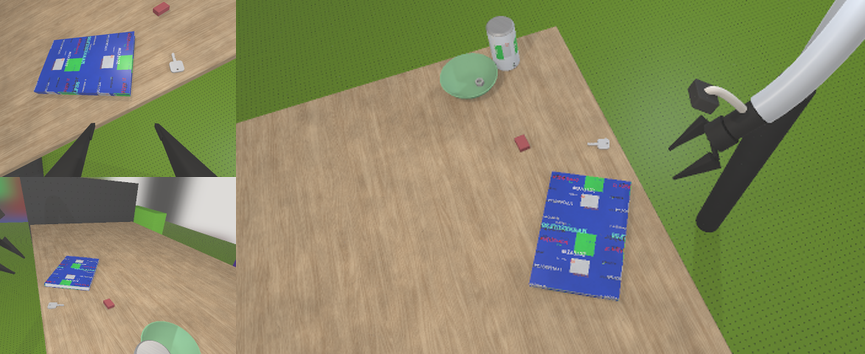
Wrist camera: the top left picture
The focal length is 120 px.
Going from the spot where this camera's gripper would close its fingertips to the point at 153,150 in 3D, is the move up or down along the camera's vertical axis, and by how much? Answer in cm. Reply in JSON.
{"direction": "down", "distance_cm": 41.1}

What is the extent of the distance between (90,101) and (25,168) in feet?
3.43

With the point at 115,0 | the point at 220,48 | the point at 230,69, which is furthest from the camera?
the point at 230,69

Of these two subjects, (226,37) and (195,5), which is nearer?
(226,37)

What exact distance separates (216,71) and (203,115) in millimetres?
394

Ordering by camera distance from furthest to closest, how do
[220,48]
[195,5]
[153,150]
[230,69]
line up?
[230,69] → [153,150] → [195,5] → [220,48]

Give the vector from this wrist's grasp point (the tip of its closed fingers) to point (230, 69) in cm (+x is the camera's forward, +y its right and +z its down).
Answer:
(82.6, 90.1, -19.6)

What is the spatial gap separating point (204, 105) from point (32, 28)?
114.2 centimetres

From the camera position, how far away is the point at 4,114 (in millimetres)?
323

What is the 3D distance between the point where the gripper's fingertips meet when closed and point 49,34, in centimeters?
42.8

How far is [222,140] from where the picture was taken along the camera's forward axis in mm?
813

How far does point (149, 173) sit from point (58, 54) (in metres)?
0.94

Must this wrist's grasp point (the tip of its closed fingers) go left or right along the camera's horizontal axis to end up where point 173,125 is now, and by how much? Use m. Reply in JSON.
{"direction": "right", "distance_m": 0.416}

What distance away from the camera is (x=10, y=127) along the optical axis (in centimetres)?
30.1

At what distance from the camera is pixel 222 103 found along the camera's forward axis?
2.947 ft

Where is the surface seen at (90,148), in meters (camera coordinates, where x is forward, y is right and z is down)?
(0.997, -0.227, 0.493)

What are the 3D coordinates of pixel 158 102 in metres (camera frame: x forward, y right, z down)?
(1.012, 0.339, 0.113)

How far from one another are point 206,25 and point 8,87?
22.04 inches

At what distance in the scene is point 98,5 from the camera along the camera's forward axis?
0.41 meters

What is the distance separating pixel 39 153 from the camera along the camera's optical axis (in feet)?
0.85

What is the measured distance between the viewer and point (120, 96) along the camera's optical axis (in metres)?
0.26

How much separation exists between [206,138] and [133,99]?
34.92 inches

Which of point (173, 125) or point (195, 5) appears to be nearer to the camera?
point (195, 5)

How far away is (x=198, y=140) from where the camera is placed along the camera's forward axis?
0.85m

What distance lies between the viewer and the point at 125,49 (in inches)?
11.44

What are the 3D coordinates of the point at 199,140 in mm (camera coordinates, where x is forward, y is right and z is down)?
(842, 574, 365)
